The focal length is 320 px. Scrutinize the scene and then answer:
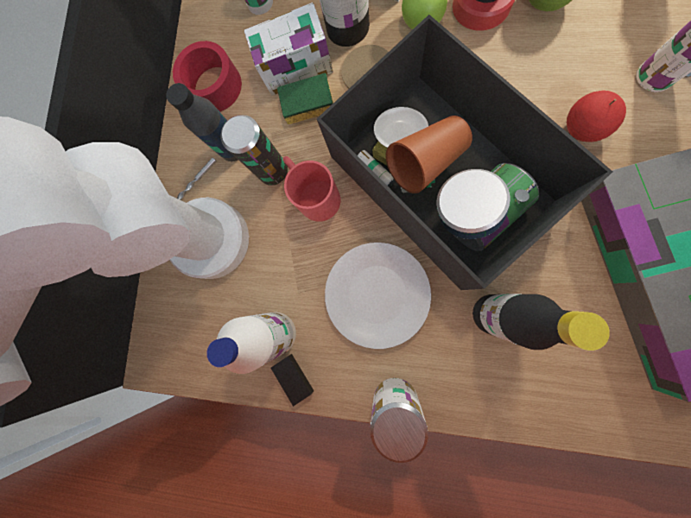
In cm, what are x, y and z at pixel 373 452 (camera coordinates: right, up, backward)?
(4.6, -31.8, -53.1)

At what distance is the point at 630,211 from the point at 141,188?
0.59 metres

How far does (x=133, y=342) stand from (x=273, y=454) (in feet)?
0.99

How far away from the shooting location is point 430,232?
39.1 cm

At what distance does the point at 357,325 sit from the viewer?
0.50m

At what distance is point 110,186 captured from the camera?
32.2 cm

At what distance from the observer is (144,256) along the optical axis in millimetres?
365

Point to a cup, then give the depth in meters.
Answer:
(428,152), 0.398 meters

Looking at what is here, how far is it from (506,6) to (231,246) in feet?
1.86

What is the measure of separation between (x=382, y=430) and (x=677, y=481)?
0.55 metres

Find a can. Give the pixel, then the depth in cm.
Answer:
[473,204], 39.7 cm

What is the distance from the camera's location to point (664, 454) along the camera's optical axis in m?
0.44

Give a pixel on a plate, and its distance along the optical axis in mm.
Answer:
(377, 295), 505 mm

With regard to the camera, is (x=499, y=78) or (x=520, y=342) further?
(x=499, y=78)

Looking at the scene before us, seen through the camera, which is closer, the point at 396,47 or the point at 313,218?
the point at 396,47

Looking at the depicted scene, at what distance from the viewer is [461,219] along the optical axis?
0.40m

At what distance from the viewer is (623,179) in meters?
0.43

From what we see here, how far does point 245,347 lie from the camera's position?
0.37 m

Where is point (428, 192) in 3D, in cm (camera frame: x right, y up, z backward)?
(13.2, 10.6, -51.4)

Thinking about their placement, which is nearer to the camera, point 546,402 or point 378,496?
point 378,496
